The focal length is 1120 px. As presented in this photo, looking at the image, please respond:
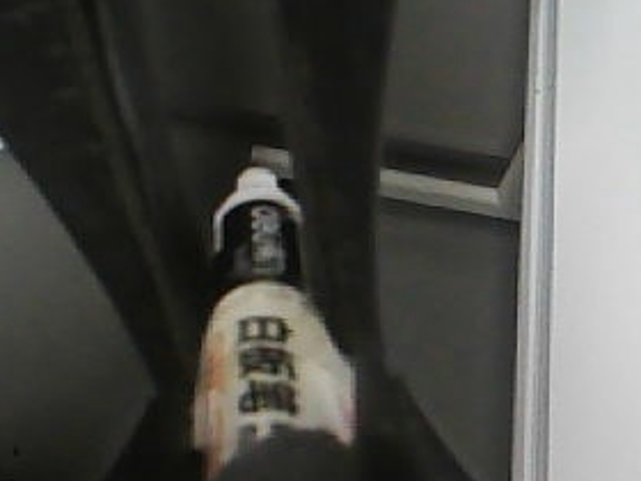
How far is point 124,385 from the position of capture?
3.890ft

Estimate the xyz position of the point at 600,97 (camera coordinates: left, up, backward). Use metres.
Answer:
(-0.133, 0.069, -0.543)

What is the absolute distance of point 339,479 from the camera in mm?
94

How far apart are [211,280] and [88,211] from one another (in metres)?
0.022

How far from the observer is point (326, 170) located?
138 mm

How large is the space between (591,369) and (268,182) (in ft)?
1.057

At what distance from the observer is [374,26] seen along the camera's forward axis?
0.429ft

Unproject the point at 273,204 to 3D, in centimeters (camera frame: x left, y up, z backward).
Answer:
(0.7, 0.5, -16.9)

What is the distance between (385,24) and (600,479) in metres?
0.349

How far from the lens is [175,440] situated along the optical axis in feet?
0.341

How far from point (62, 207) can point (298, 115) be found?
0.102 ft

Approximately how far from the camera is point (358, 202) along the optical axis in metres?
0.141

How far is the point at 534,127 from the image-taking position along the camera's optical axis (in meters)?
0.570

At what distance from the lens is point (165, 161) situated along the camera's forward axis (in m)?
0.138

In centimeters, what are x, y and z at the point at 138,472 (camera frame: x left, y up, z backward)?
(1.5, -2.0, -9.7)

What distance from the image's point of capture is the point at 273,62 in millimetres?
132

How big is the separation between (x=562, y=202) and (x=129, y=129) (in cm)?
42.1
